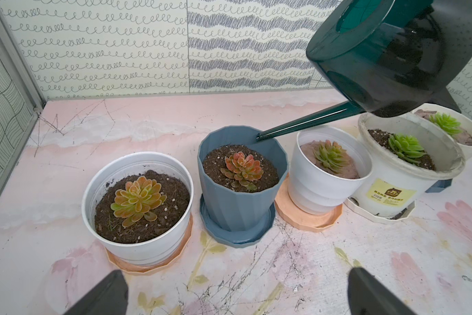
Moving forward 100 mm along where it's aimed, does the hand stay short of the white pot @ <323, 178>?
yes

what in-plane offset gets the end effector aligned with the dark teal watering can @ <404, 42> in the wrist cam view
right 179 mm / up 73 mm

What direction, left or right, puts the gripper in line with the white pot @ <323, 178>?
right

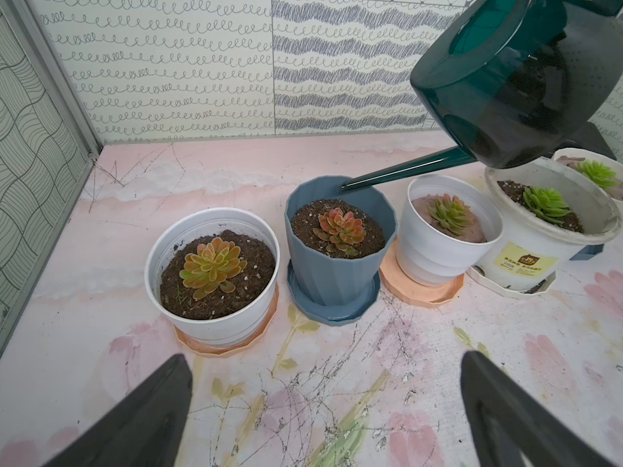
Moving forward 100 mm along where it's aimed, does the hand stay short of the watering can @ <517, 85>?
yes

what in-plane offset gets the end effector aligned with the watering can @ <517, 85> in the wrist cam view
right 168 mm / up 66 mm

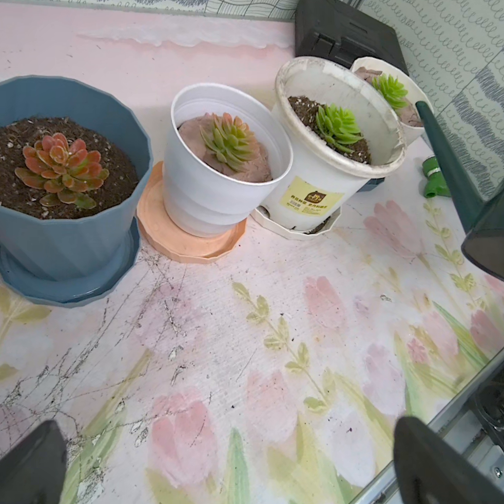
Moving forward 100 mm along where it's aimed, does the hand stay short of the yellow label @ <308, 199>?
yes

